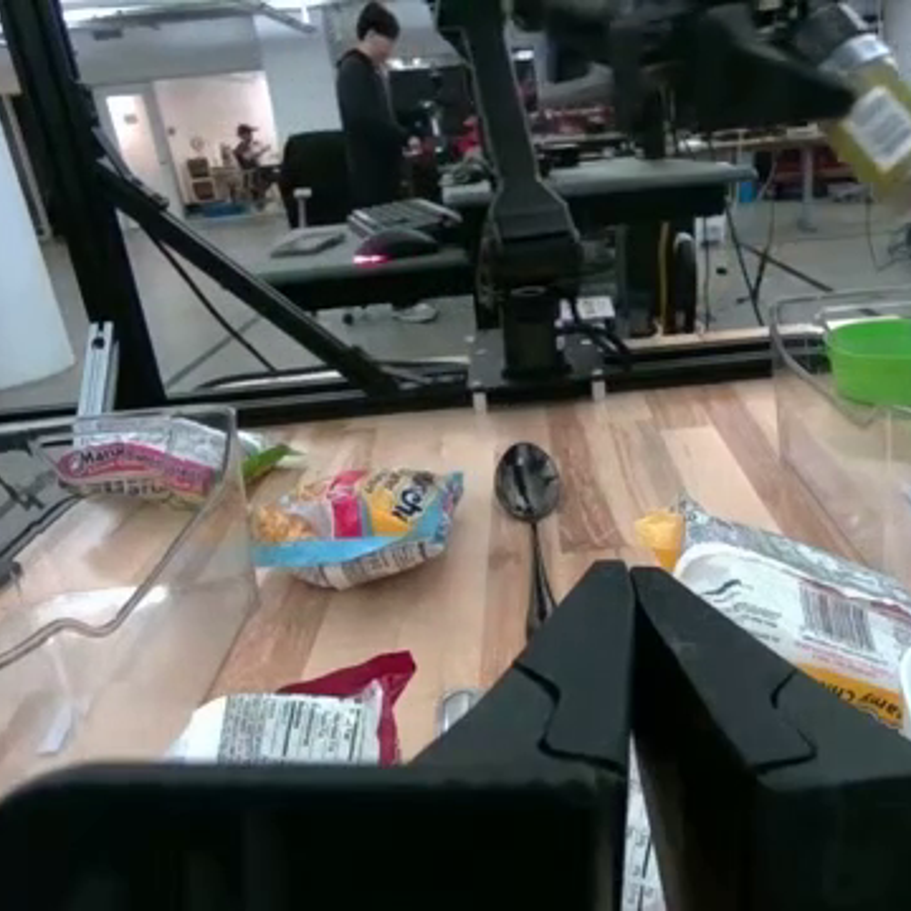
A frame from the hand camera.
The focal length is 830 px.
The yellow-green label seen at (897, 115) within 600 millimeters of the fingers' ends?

Yep

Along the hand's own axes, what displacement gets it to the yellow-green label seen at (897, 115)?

Right by 148 millimeters / up by 72 millimeters / forward by 323 millimeters

